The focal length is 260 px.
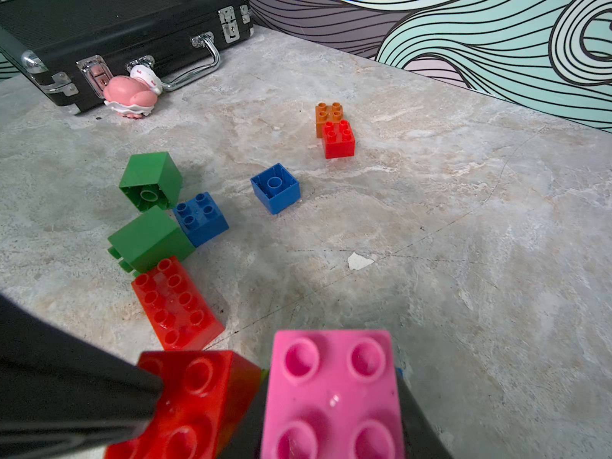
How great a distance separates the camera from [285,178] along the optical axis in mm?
240

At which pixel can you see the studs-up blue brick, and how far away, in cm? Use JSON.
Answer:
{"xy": [200, 219], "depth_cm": 22.0}

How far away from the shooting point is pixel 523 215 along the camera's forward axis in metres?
0.23

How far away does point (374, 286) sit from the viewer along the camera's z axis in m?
0.20

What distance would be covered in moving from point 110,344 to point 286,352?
0.569ft

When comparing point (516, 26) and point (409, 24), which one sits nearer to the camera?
point (516, 26)

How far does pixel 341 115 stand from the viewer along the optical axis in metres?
0.29

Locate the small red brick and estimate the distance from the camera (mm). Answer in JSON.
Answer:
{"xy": [337, 139], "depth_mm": 269}

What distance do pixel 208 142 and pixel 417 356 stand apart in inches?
11.02

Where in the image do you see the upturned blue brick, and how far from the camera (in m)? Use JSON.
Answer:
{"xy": [274, 189], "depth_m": 0.233}

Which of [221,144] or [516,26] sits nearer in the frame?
[221,144]

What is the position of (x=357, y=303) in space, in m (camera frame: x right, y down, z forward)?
(0.040, 0.051, 0.190)

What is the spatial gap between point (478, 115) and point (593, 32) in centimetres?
14.9

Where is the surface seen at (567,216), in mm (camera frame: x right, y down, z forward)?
(251, -11, 226)

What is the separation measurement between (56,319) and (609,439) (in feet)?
1.19

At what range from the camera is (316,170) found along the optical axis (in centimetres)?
26.6

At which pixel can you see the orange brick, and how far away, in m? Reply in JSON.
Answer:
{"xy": [329, 113], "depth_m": 0.300}

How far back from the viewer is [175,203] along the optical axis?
0.25m

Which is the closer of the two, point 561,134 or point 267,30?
point 561,134

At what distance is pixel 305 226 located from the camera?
229 mm

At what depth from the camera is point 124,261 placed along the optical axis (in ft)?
0.65
